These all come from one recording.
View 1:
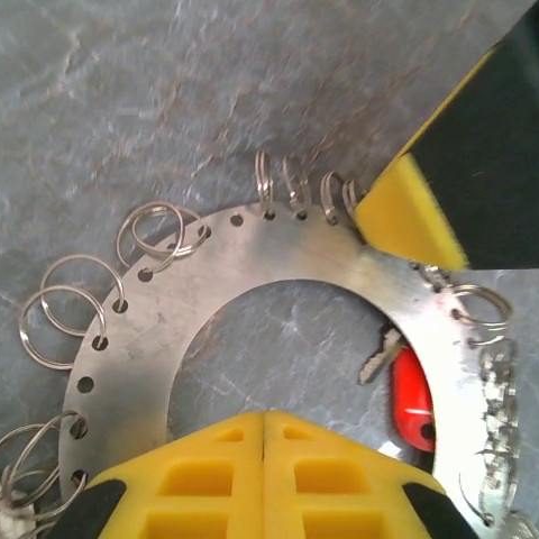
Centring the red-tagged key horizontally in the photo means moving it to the left.
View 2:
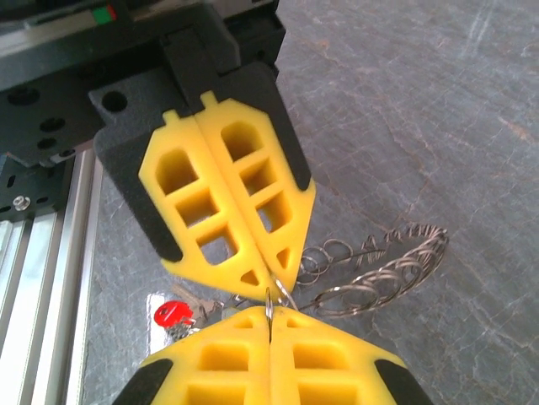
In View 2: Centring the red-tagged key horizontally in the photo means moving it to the right.
